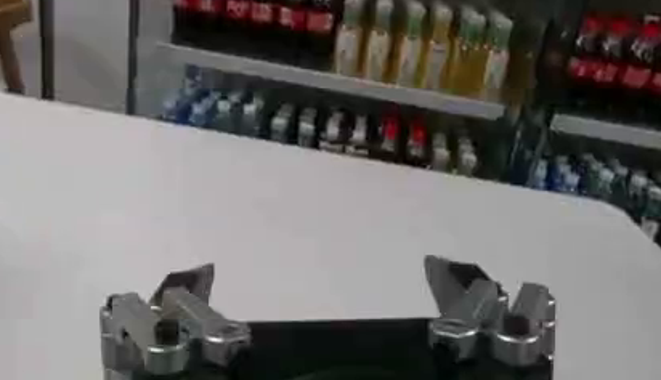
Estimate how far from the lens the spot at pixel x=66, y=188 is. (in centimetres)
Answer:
45.8 cm
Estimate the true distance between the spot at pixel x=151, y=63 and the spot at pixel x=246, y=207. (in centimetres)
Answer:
100.0 cm
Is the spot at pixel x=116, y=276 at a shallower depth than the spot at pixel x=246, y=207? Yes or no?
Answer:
yes
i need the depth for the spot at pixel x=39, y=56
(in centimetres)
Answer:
195.1 cm
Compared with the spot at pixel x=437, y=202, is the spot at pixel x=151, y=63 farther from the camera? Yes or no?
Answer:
yes
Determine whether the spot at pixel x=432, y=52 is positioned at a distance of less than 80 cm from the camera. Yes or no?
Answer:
no
